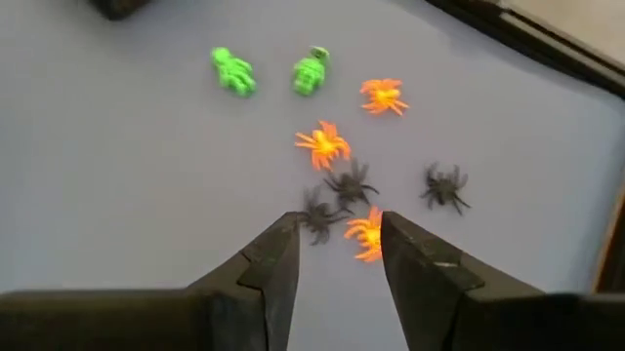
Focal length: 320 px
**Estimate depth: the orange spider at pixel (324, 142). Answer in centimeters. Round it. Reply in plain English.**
The camera sees the orange spider at pixel (324, 142) at a depth of 20 centimeters.

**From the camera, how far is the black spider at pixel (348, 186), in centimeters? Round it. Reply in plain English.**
The black spider at pixel (348, 186) sits 19 centimeters from the camera.

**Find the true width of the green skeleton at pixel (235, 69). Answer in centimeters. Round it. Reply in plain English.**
Width-wise, the green skeleton at pixel (235, 69) comes in at 2 centimeters.

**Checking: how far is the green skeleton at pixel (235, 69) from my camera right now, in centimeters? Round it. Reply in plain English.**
Along the camera's viewing axis, the green skeleton at pixel (235, 69) is 20 centimeters out.

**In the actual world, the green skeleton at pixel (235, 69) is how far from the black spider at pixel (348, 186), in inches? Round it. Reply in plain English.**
Between the green skeleton at pixel (235, 69) and the black spider at pixel (348, 186), the distance is 4 inches.

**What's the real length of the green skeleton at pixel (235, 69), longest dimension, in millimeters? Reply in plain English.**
The longest measurement of the green skeleton at pixel (235, 69) is around 36 millimeters.

